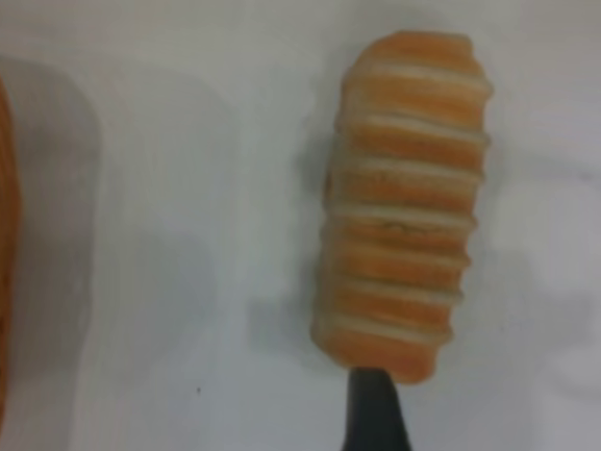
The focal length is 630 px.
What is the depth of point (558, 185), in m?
0.294
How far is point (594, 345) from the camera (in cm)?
29.6
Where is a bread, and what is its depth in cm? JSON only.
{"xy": [405, 172], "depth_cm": 25.3}
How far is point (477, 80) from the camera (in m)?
0.264
